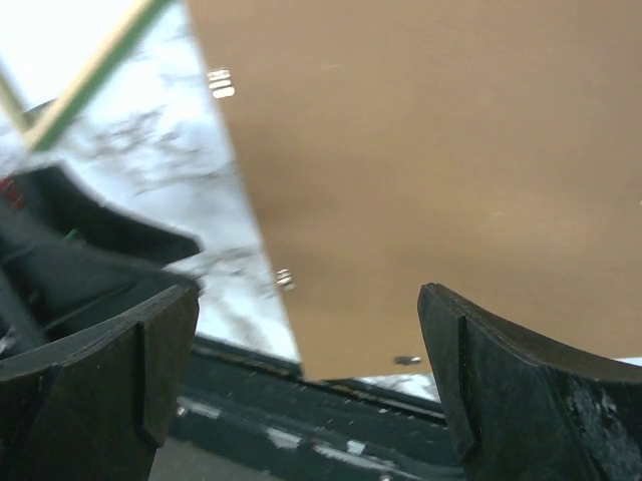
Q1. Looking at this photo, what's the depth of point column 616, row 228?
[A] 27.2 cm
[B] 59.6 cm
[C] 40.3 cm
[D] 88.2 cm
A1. [A]

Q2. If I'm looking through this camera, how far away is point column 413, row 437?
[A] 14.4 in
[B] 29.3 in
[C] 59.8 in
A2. [A]

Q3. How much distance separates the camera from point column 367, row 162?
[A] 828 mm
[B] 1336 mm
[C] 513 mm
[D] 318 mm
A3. [D]

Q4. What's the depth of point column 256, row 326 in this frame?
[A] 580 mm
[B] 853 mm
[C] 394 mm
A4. [C]

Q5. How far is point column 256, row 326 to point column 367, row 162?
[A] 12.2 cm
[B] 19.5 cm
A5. [B]

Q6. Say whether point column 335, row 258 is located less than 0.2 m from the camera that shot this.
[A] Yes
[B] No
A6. [B]

